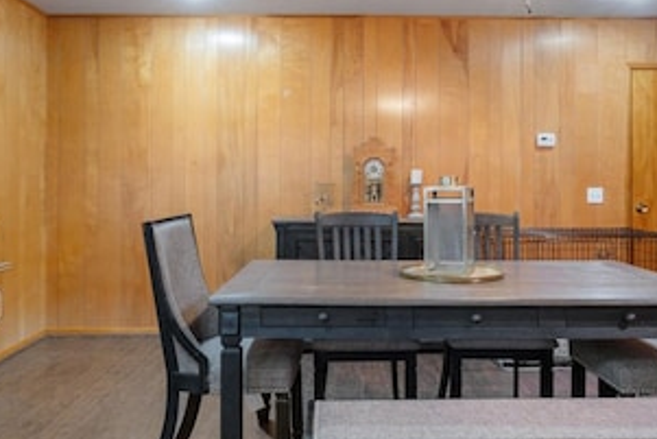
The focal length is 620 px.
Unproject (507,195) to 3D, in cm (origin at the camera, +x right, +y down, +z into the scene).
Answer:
(136, -19, 470)

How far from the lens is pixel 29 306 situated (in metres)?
4.43

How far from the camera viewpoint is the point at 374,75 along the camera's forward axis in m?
4.60

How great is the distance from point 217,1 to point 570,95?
2.70 m

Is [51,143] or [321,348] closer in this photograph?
[321,348]

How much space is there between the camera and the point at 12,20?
13.4 feet

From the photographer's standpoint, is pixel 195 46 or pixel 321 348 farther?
pixel 195 46

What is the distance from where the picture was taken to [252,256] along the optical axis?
185 inches

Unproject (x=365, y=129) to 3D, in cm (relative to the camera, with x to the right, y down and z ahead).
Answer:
(28, -69, 464)

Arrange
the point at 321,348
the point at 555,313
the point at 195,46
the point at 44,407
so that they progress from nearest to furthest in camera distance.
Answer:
the point at 555,313 < the point at 321,348 < the point at 44,407 < the point at 195,46

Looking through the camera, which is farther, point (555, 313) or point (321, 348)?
point (321, 348)

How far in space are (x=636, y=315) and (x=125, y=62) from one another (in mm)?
3898

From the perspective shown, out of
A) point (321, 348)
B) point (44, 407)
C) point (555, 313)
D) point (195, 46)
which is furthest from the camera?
point (195, 46)

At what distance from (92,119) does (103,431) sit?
101 inches

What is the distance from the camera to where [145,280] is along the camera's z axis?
469cm

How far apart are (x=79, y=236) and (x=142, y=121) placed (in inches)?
39.1

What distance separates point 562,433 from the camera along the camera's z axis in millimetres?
1620

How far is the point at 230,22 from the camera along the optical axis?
4560 millimetres

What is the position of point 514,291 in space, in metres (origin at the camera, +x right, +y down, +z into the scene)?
(0.63, 0.24, 2.11)

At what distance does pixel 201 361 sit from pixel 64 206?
295 cm

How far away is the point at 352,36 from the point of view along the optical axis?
457 centimetres

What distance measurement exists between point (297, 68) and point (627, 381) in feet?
10.5

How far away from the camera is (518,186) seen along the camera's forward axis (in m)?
4.69
